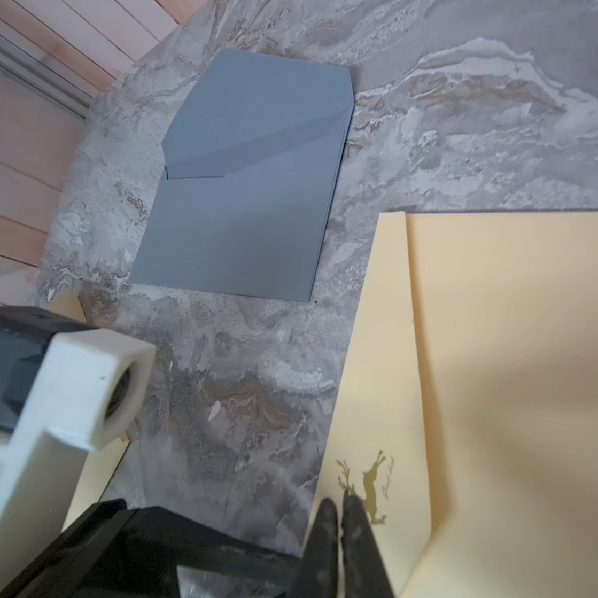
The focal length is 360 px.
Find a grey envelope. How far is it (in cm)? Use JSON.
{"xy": [250, 180], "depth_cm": 25.7}
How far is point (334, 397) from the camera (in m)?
0.172
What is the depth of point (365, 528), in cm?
8.0
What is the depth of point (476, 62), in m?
0.171
